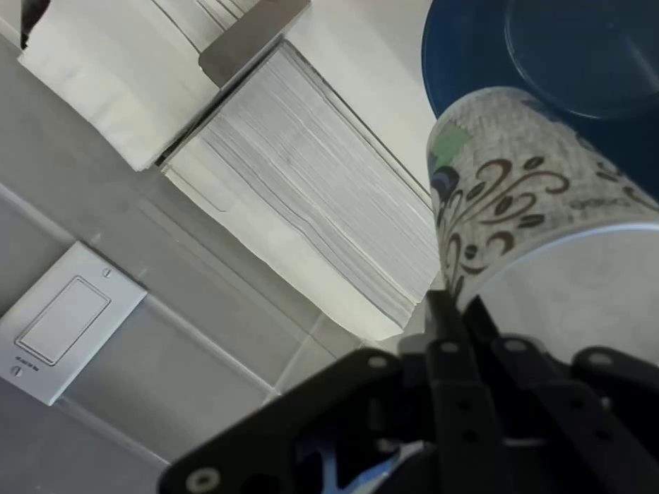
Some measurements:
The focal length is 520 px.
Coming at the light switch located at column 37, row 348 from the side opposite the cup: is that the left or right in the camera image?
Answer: Left
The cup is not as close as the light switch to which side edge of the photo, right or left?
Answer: Left
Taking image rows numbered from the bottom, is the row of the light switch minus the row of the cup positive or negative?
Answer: Negative
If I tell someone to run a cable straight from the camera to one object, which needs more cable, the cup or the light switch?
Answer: The light switch
